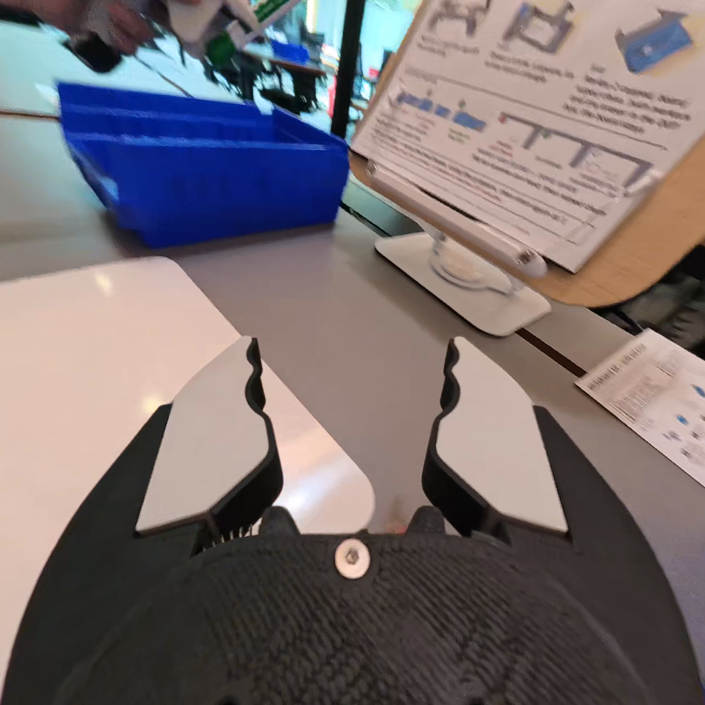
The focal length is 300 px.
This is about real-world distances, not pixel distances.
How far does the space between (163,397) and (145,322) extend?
0.266ft

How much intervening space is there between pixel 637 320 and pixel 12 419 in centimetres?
289.5

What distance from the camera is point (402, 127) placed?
319mm

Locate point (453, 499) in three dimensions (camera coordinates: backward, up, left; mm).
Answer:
(-69, -34, -23)

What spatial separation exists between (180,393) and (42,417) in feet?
0.529

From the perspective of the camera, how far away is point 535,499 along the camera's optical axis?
63mm

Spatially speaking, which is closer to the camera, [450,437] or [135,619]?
[135,619]

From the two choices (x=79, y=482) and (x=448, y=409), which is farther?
(x=79, y=482)

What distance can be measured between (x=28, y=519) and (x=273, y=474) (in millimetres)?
163

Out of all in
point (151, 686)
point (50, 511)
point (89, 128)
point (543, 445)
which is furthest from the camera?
point (89, 128)

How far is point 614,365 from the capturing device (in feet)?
1.132

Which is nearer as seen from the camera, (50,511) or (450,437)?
(450,437)

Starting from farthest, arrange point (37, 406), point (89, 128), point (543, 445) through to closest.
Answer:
point (89, 128) > point (37, 406) > point (543, 445)

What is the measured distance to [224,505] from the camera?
0.062 metres

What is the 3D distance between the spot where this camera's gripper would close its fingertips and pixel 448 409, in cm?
6.8

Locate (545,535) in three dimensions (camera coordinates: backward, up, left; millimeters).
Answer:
(-57, -35, -37)

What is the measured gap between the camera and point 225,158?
0.982 feet

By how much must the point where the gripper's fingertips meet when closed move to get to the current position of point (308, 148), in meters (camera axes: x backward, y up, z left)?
(-0.205, 0.233, 0.052)

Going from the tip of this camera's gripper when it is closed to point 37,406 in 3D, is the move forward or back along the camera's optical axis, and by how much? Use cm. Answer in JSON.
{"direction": "forward", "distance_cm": 3.7}

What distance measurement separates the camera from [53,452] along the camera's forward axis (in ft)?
0.545

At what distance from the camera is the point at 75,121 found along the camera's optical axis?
0.354 meters

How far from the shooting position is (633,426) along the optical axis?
28.0 centimetres

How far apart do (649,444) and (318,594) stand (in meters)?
0.357

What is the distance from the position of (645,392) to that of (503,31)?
1.256ft

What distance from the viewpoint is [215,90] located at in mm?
997

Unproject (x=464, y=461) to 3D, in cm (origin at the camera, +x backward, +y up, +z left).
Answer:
(-7.1, -2.6, -2.7)

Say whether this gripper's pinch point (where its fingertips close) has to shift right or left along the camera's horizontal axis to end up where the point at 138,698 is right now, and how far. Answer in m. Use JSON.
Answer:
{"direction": "left", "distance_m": 0.027}
